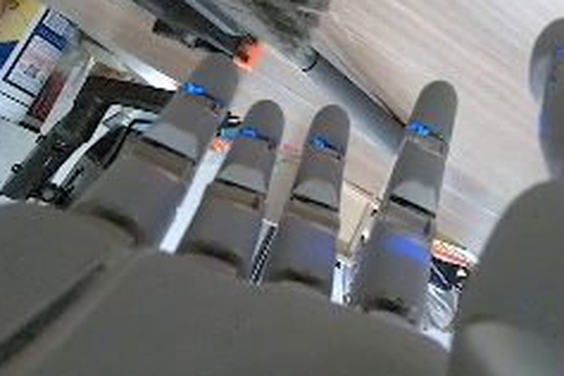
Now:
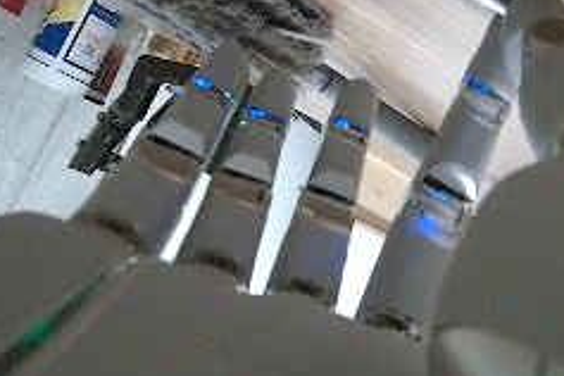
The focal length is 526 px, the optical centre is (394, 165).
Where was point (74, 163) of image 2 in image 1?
[7, 189]
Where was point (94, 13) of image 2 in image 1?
[39, 34]
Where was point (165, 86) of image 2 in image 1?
[114, 108]
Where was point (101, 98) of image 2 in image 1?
[37, 125]
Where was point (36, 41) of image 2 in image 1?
out of view
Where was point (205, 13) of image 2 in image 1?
out of view
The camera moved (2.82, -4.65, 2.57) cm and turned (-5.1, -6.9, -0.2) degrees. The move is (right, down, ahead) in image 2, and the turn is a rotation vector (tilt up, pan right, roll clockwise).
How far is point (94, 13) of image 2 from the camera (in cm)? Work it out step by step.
Same point in image 1: (39, 34)
Lens distortion: small, but non-square pixels can throw off triangulation
Estimated depth ~ 92.9 cm
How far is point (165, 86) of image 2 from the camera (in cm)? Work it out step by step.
Same point in image 1: (114, 108)
Lens distortion: small, but non-square pixels can throw off triangulation
Estimated depth ~ 88.4 cm
